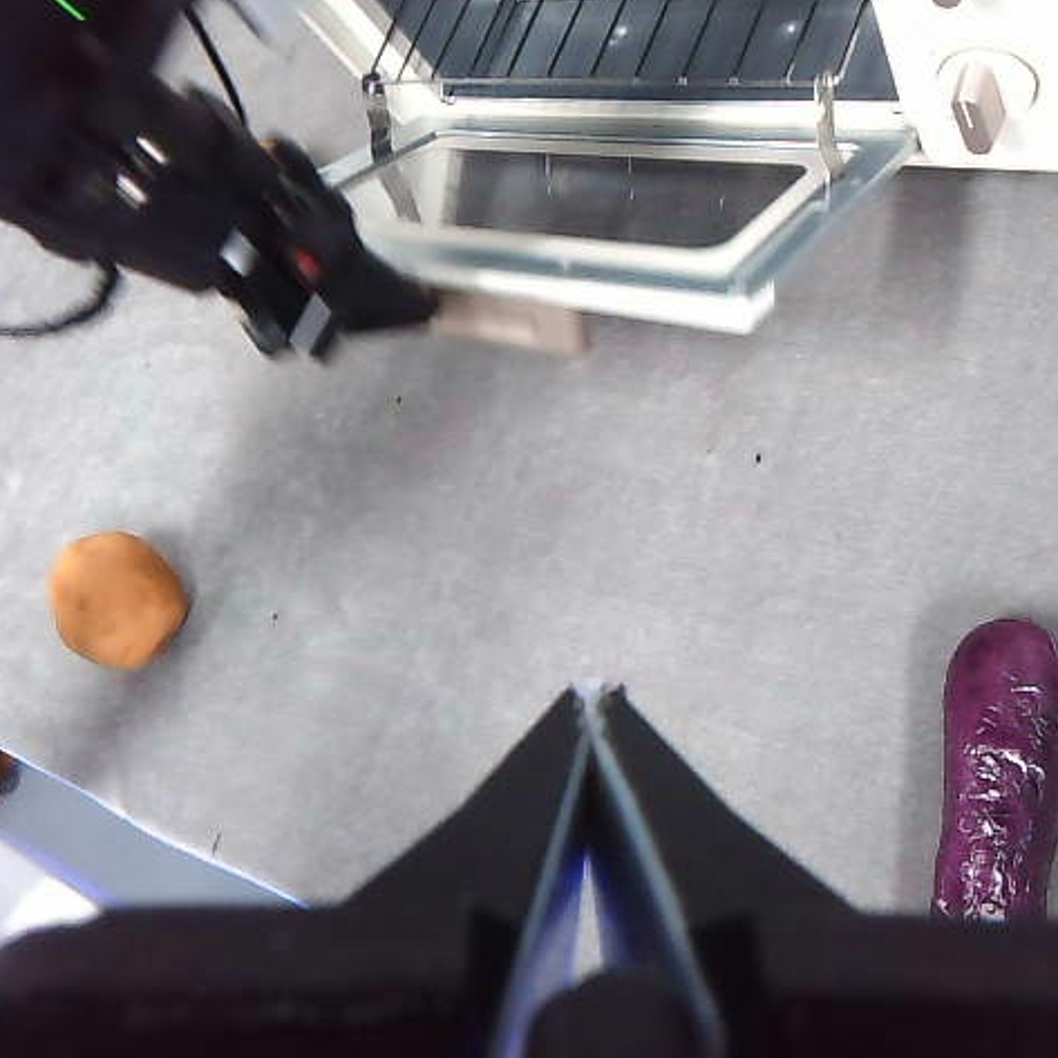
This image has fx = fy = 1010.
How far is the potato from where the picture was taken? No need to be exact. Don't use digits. twenty-one inches
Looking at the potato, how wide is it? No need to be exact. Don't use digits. three inches
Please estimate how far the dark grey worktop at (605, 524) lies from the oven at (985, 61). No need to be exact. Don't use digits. ten inches
